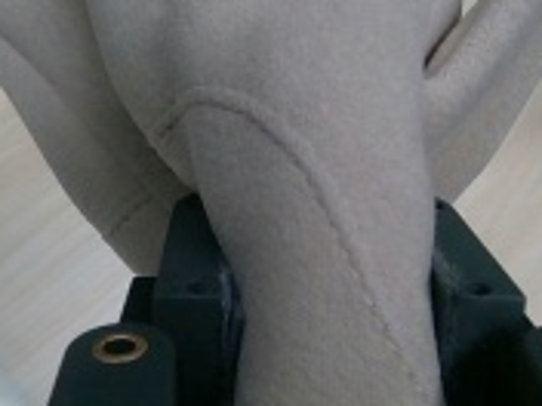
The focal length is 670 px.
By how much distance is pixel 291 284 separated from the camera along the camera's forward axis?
8.3cm

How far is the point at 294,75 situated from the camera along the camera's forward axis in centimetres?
8.9

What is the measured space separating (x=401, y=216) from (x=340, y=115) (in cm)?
1.5

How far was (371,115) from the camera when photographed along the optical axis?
0.294 feet

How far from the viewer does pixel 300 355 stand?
8.0 cm

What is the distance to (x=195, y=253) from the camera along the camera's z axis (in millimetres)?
91

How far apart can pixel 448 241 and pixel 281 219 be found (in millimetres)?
26

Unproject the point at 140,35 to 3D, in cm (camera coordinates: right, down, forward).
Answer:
(-2.1, -2.7, 10.7)

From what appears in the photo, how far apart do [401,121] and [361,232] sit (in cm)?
1.8

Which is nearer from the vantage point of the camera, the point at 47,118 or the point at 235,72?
the point at 235,72

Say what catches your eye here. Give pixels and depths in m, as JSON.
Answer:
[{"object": "glove", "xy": [306, 139], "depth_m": 0.086}]

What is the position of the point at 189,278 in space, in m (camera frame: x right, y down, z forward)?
(-0.010, 0.010, 0.085)

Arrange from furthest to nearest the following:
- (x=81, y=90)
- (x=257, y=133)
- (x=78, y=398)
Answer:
1. (x=81, y=90)
2. (x=257, y=133)
3. (x=78, y=398)

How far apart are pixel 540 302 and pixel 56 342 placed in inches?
10.10

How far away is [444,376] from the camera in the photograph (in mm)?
85

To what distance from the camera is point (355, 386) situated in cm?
7.8

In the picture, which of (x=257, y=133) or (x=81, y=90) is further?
(x=81, y=90)

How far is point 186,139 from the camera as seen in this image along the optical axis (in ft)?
0.32
